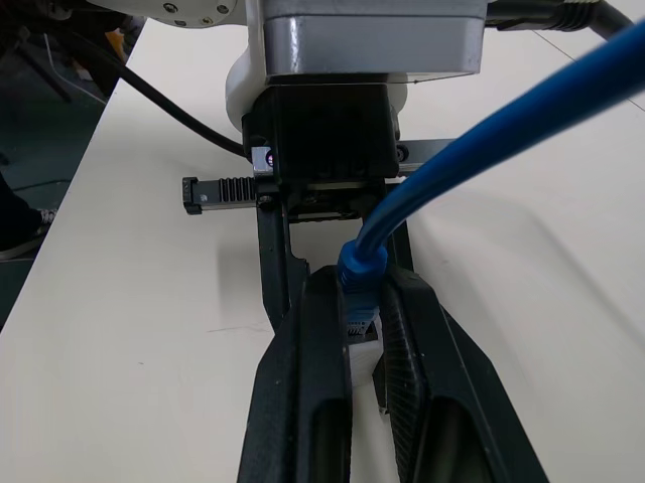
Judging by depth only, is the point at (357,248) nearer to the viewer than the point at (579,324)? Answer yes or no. yes
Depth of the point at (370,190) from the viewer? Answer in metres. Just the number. 0.128
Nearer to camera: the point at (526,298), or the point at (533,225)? point at (526,298)
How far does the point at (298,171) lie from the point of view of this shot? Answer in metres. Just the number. 0.112
